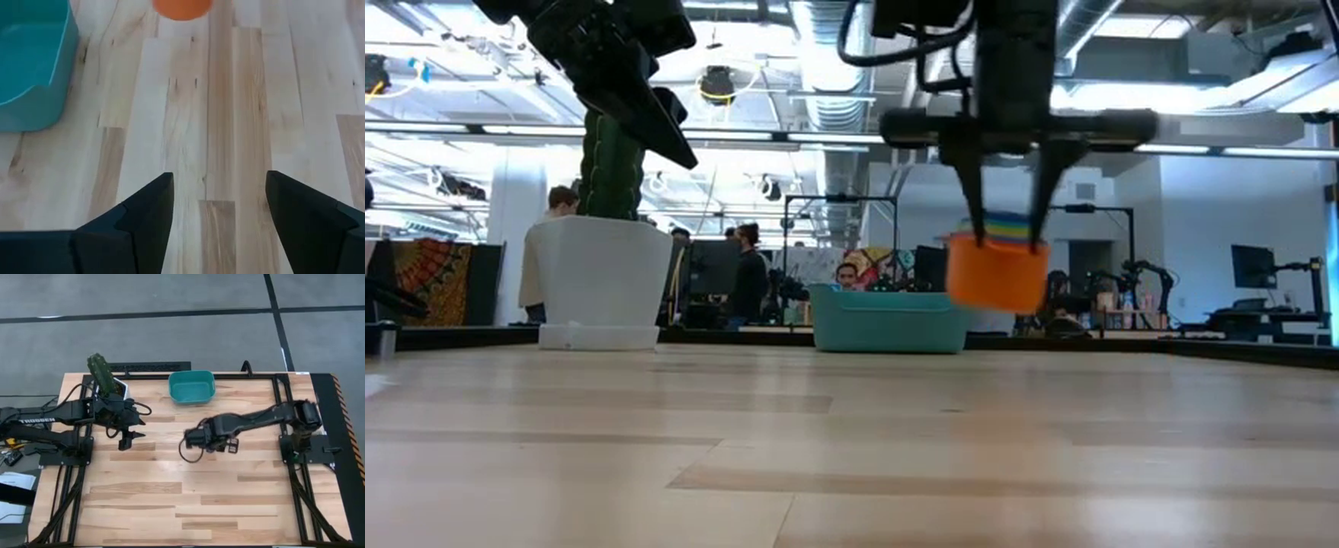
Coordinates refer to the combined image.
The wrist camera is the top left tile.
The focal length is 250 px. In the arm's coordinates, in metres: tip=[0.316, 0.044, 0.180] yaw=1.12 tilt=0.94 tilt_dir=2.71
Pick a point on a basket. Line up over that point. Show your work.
Basket: at (4, 68)
Spot straight below the gripper: (212, 251)
Error right in the picture ≈ -0.282 m
Error up in the picture ≈ 0.226 m
Picture right, in the arm's axes = (cos(yaw), sin(yaw)) = (cos(1.12), sin(1.12)) = (0.436, 0.900)
Picture up, in the arm's axes = (-sin(yaw), cos(yaw)) = (-0.900, 0.436)
Move = error right × picture right + error up × picture up = -0.282 × (0.436, 0.900) + 0.226 × (-0.900, 0.436) = (-0.326, -0.155) m
New position = tip + move = (0.316, 0.044) + (-0.326, -0.155) = (-0.010, -0.111) m
Distance to move = √((-0.326)² + (-0.155)²) = 0.361 m
Already lined up (within 0.02 m)? 0.361 ≥ 0.02, so no
